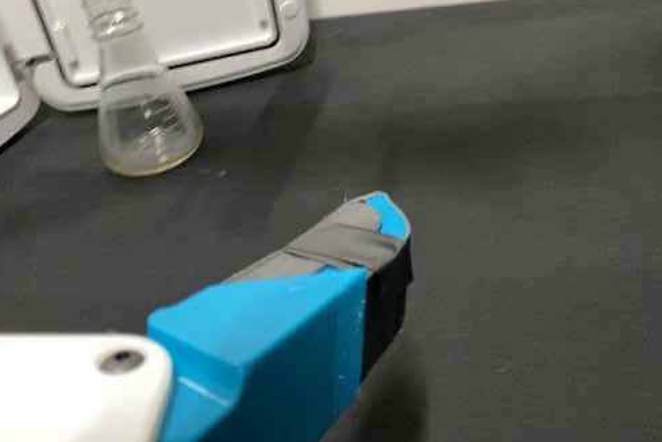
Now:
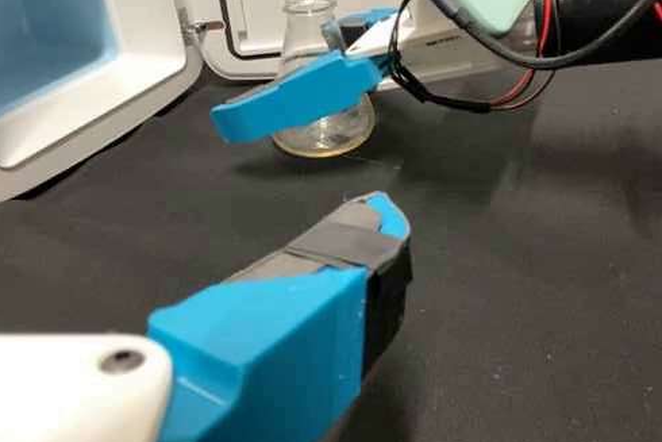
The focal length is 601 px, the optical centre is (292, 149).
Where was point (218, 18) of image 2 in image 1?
[45, 51]
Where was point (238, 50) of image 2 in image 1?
[72, 80]
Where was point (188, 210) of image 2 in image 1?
[18, 245]
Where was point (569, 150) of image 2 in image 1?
[372, 135]
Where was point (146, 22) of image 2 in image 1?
out of view
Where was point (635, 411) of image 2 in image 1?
[393, 351]
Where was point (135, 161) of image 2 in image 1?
out of view
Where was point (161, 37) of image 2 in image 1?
out of view
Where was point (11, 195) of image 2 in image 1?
out of view
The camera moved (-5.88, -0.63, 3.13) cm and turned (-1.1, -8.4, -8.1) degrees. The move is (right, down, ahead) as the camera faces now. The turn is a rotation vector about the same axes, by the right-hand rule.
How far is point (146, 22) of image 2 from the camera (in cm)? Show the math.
Same point in image 1: out of view, so can't triangulate
Depth by eye ≈ 56.3 cm
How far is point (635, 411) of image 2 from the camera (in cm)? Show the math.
Same point in image 1: (393, 351)
Lens distortion: too large to triangulate
Depth by eye ≈ 23.3 cm
